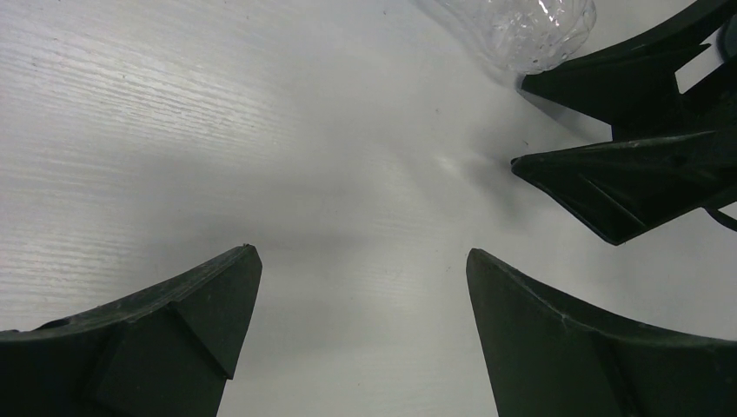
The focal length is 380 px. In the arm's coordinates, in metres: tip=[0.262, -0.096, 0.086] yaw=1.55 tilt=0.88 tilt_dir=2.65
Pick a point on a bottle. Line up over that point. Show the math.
Bottle: at (526, 34)
Where the gripper would land: (300, 224)
Offset right in the image ≈ 0.170 m
Offset up in the image ≈ 0.130 m
Image right, in the arm's axes = (cos(yaw), sin(yaw)) = (cos(1.55), sin(1.55)) = (0.021, 1.000)
Image up, in the arm's axes = (-sin(yaw), cos(yaw)) = (-1.000, 0.021)
Move = offset right × image right + offset up × image up = 0.170 × (0.021, 1.000) + 0.130 × (-1.000, 0.021) = (-0.126, 0.173) m
Goal = tip + move = (0.262, -0.096) + (-0.126, 0.173) = (0.136, 0.077) m
Length of the move = √((-0.126)² + 0.173²) = 0.214 m
Lined up before the move (within 0.02 m)? 0.214 ≥ 0.02, so no
